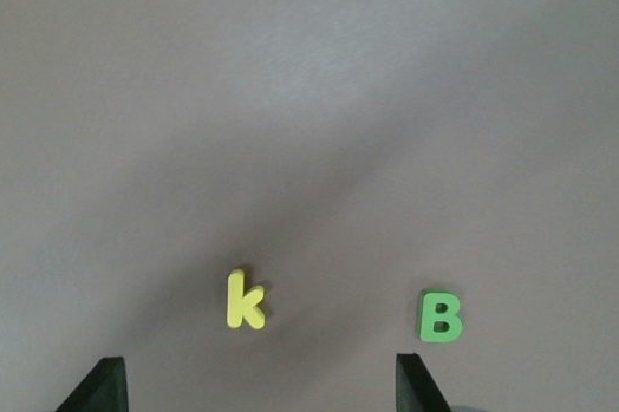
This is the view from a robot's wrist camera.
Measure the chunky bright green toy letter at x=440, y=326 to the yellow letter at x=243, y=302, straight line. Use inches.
5 inches.
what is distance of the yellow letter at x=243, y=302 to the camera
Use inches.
11 inches.
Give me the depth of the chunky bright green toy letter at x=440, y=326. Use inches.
11 inches.
